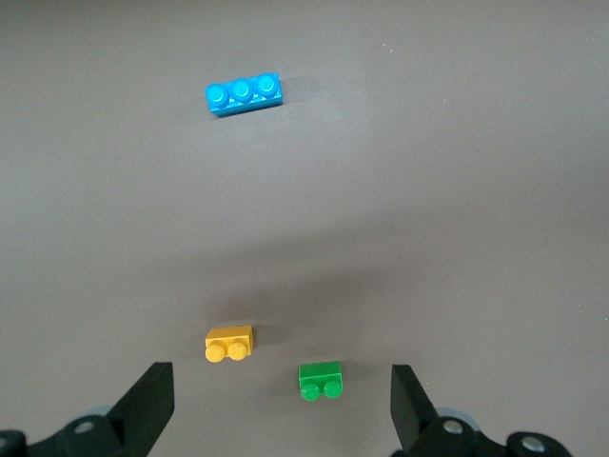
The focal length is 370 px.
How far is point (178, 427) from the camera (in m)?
0.590
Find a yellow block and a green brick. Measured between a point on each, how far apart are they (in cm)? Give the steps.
Yellow block: at (226, 342), depth ≈ 52.1 cm
Green brick: at (318, 378), depth ≈ 54.2 cm
Offset in the image plane ≈ 14.3 cm
Depth offset = 54.2 - 52.1 = 2.1 cm
Total distance = √(offset in the image plane² + depth offset²) = √(14.3² + 2.1²) = 14.5 cm
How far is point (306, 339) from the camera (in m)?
0.571
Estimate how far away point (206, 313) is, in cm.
55.7
